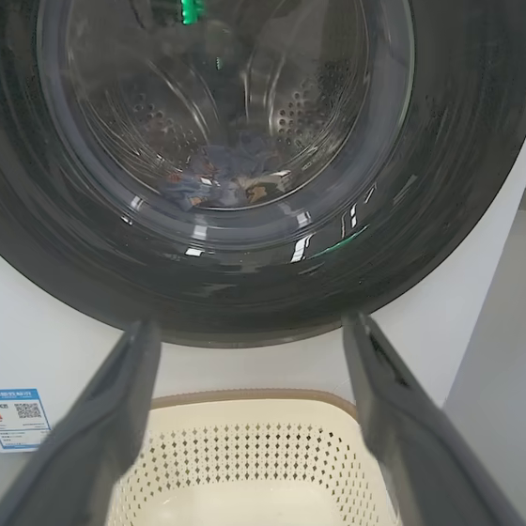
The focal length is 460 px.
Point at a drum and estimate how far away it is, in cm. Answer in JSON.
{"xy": [314, 107], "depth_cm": 41.0}
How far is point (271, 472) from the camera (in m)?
0.552
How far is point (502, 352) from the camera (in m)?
0.779
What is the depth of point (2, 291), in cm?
43.1
